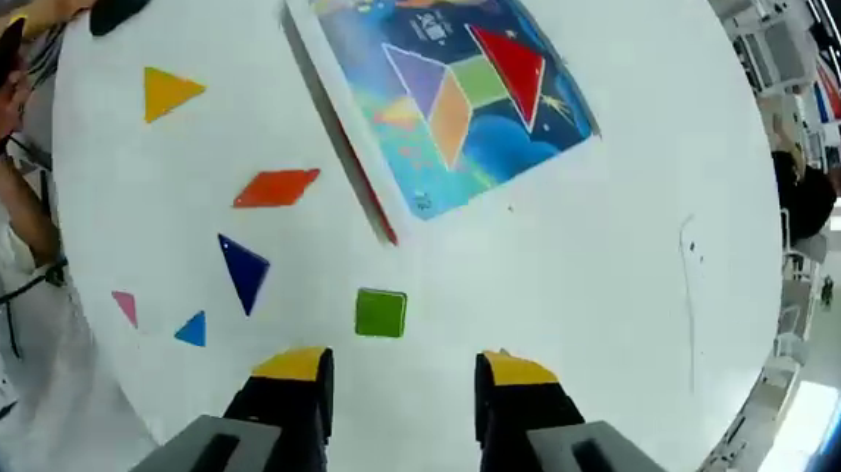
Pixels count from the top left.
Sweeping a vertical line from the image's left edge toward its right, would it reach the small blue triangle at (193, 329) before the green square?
yes
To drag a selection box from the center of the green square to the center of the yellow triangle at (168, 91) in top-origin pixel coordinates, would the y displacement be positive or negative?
negative
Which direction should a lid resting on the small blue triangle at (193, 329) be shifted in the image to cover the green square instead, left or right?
right
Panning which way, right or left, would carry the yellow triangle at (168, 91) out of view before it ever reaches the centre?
right
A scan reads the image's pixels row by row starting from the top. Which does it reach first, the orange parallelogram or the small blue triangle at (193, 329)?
the orange parallelogram
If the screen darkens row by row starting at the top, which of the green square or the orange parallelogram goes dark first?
the orange parallelogram
